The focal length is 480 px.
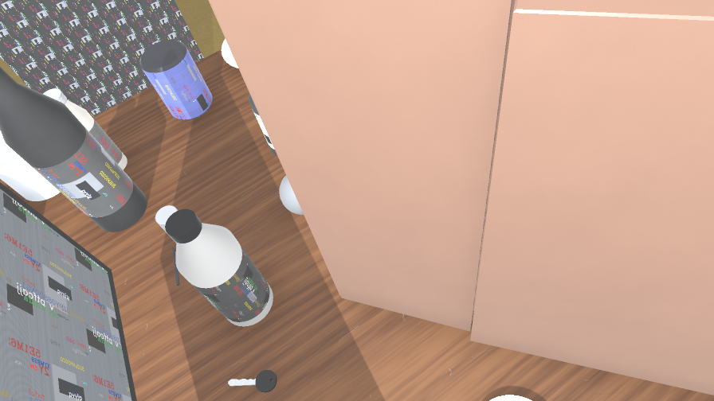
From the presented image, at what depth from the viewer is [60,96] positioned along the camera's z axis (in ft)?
2.129

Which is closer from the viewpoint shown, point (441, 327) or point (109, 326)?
point (109, 326)

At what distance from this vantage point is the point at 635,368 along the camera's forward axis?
46.7 centimetres

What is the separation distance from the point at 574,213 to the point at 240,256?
1.088 ft

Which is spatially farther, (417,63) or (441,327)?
(441,327)

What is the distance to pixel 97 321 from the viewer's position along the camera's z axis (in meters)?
0.451

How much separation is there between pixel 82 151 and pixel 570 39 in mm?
573

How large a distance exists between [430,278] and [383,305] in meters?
0.117

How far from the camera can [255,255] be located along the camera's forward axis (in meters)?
0.637

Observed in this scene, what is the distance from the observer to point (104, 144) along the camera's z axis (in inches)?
28.34

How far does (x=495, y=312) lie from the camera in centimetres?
44.9

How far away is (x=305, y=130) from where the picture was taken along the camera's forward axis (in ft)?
1.073

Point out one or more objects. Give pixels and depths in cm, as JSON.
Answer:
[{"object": "key", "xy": [259, 381], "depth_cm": 54.1}, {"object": "can", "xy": [176, 79], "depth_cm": 73.5}, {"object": "bottle", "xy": [219, 269], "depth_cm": 47.7}]

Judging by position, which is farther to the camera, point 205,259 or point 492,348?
point 492,348

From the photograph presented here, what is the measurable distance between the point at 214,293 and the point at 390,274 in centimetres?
18.4

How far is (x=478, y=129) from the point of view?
273mm

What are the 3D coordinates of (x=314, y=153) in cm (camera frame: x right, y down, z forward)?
(-3.0, -3.4, 34.6)

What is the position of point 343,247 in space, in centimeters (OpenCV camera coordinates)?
(-1.3, 4.5, 46.4)
